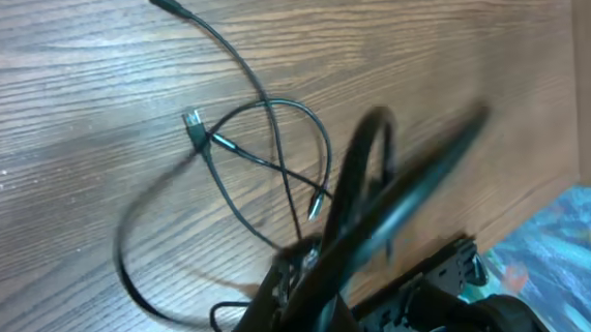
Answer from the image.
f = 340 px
- In this image, is point column 30, row 83 over 8 inches away from the camera?
(A) No
(B) Yes
- (B) Yes
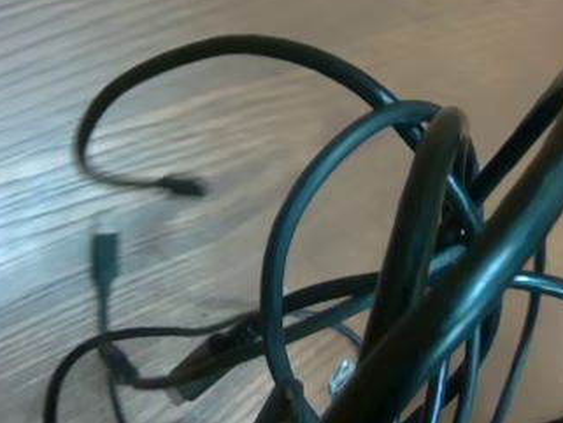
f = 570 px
- In this image, is point column 149, row 330 over 10 inches away from the camera?
(A) No
(B) Yes
- (B) Yes
